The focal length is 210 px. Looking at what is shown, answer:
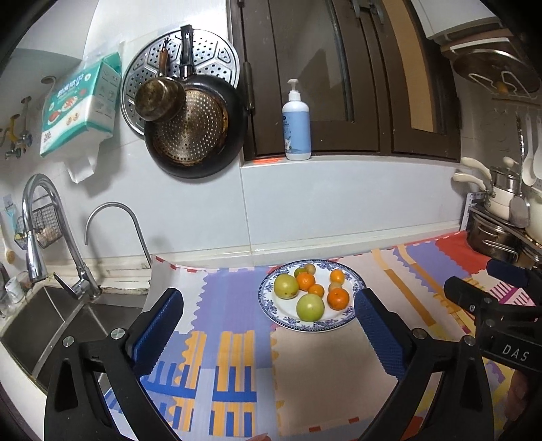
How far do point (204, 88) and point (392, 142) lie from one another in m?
0.496

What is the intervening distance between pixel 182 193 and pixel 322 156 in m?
0.338

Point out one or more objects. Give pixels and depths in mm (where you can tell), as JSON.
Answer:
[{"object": "patterned mat", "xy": [233, 299], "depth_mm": 413}, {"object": "sink", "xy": [40, 326]}, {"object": "blue-rimmed plate", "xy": [352, 314]}]

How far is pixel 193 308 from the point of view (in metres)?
0.390

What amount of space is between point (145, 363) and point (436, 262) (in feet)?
2.033

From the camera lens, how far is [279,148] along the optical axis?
476mm

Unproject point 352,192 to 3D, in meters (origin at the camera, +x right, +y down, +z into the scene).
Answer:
(0.197, -0.089, 0.458)

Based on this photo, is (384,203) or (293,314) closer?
(293,314)

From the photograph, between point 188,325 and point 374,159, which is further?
point 374,159

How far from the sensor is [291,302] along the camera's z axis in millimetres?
387

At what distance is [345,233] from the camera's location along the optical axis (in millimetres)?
500

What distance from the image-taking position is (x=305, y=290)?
40.1cm

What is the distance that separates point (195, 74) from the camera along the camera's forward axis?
313 millimetres

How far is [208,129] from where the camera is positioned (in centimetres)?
34.8

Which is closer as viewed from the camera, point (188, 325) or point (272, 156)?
point (188, 325)

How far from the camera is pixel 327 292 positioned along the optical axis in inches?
15.73

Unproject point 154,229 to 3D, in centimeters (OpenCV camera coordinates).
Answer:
(-28.9, -0.4, 47.1)

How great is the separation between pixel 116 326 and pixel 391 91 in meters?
0.934
